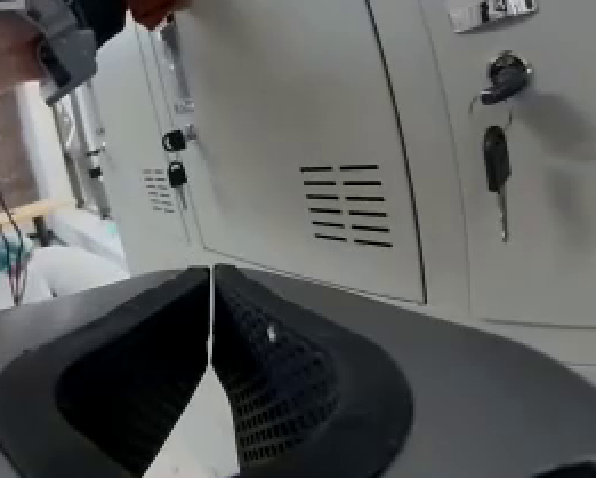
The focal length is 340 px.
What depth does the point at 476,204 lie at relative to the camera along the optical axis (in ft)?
0.637

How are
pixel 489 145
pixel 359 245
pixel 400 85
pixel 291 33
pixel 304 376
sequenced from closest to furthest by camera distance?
pixel 304 376, pixel 489 145, pixel 400 85, pixel 291 33, pixel 359 245

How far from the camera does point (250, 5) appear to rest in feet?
0.719

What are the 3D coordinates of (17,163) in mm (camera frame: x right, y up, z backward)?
(-3526, 701, -3428)

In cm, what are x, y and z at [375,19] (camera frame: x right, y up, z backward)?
(5.1, 11.9, -17.4)

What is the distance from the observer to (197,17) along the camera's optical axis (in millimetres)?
258

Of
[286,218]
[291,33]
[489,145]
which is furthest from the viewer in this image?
[286,218]

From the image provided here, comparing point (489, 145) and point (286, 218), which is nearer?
point (489, 145)

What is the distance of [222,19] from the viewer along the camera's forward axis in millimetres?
241

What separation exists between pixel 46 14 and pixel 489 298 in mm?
354

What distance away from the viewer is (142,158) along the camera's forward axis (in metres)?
0.442

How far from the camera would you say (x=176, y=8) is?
26.7cm

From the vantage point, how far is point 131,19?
1.070 feet

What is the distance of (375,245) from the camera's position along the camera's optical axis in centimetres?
25.3

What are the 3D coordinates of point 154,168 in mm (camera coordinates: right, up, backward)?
(-189, 86, -428)

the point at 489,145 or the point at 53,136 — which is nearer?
the point at 489,145

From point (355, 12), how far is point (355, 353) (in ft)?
0.602

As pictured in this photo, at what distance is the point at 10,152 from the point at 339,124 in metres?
4.795

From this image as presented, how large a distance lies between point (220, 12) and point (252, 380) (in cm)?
26.8

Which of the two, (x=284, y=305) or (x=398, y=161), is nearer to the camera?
(x=284, y=305)

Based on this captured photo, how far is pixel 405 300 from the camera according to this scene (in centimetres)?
26.0

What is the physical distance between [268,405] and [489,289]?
0.535ft

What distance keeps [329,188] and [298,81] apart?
8.1cm
